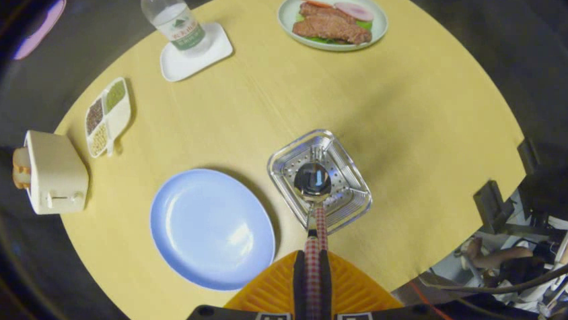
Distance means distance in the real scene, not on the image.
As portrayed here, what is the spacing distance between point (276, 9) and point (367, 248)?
541 millimetres

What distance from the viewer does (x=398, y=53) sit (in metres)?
0.320

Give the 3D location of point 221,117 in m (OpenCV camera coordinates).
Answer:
(-0.102, -0.077, 0.337)

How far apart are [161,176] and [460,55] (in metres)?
0.643

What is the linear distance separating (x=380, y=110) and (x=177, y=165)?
0.338 m

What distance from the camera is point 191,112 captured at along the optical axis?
34.3cm

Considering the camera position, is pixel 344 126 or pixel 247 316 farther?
pixel 344 126

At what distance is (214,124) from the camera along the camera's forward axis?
1.104 feet

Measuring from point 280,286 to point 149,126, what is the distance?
38.0 centimetres

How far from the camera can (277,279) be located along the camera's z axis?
103mm

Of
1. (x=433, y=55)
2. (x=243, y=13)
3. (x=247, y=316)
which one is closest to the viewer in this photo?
(x=247, y=316)

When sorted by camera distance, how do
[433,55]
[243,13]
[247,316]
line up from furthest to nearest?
[243,13] > [433,55] > [247,316]

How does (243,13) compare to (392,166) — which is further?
(243,13)

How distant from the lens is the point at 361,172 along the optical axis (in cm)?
29.9

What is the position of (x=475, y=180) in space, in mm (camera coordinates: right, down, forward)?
(321, 36, 268)

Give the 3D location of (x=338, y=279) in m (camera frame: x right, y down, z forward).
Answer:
(0.027, 0.072, 0.097)

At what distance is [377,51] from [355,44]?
2.21 inches

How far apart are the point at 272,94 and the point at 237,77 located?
0.249 ft

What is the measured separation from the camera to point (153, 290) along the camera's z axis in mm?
310

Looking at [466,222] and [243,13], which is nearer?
[466,222]

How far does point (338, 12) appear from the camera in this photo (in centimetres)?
32.3

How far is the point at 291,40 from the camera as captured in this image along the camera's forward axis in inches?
13.75

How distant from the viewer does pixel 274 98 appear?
1.095ft
